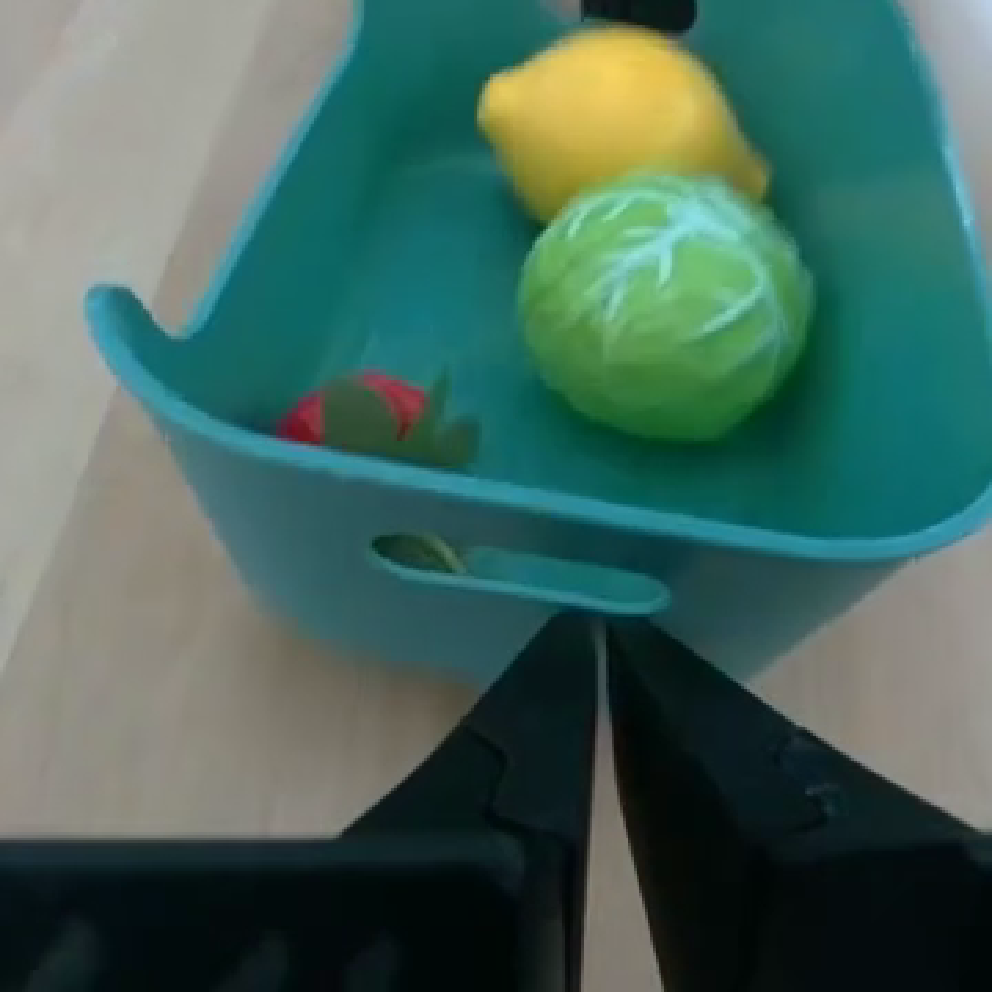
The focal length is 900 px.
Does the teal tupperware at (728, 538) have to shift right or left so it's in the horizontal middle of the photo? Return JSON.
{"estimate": "left"}
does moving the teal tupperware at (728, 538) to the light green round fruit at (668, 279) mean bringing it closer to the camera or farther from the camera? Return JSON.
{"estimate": "farther"}
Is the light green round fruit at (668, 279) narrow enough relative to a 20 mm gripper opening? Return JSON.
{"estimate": false}
